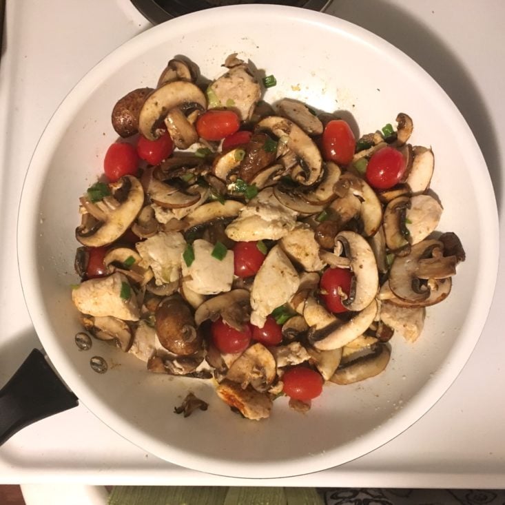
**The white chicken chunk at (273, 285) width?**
About 1.0 inches.

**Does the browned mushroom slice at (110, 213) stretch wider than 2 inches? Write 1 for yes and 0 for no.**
0

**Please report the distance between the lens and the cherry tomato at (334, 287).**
About 18.1 inches.

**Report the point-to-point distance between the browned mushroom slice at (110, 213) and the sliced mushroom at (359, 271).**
About 6.0 inches.

